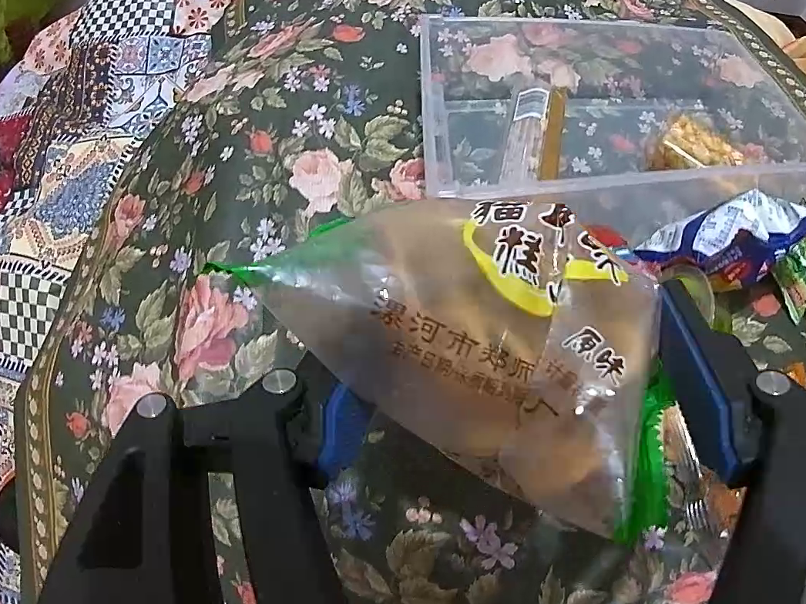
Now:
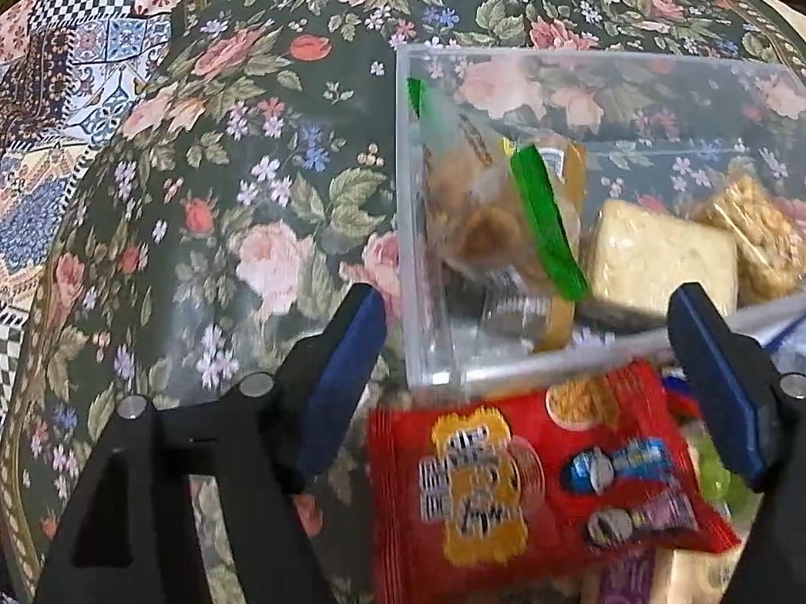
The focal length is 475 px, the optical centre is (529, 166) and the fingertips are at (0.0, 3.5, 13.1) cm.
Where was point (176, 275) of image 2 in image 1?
[240, 181]
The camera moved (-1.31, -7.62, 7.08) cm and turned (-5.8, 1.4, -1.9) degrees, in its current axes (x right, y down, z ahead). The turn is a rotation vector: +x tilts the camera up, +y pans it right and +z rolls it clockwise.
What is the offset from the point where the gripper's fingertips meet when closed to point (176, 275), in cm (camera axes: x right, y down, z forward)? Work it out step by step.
Same point in image 1: (240, 181)
Lens distortion: too large to triangulate
Estimated depth ≈ 18.2 cm
Right of the camera ≈ -17.4 cm
Down from the camera ≈ 5.4 cm
From the fingertips = (right, down, depth) - fingertips = (-17.4, 5.4, 18.2) - (0.0, 3.5, 13.1) = (-17.4, 1.9, 5.1) cm
Between the fingers? no
